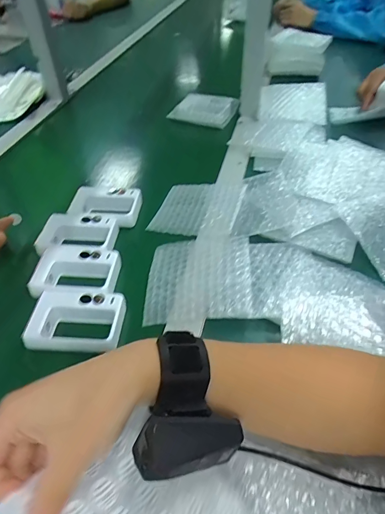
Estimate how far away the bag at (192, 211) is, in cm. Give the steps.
Opposite edges: (146, 229), (244, 187)
Real size ≈ 15.8 cm
Apparent size = √((244 - 146)² + (229 - 187)²) = 107 px
Focal length ≈ 360 px
Depth = focal length · real size / apparent size = 360 · 15.8 / 107 = 53.2 cm
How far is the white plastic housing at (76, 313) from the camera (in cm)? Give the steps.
Opposite edges: (29, 319), (122, 324)
Real size ≈ 10.5 cm
Apparent size = √((122 - 29)² + (324 - 319)²) = 93 px
Depth = focal length · real size / apparent size = 360 · 10.5 / 93 = 40.6 cm
